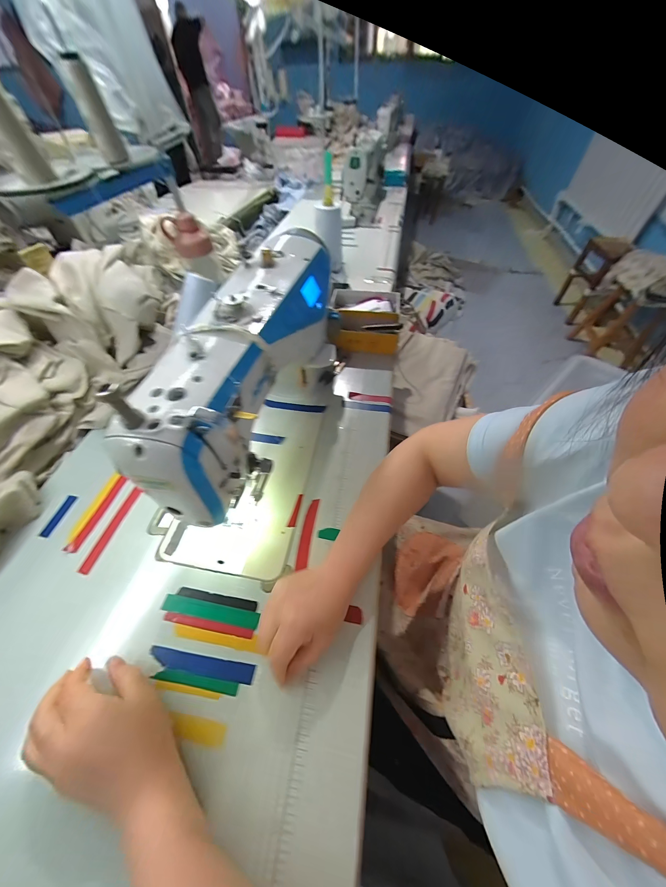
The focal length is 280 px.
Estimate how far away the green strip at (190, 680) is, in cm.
30.7
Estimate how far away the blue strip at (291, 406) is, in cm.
54.6
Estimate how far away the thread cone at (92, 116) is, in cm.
42.2
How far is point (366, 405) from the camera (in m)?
0.539
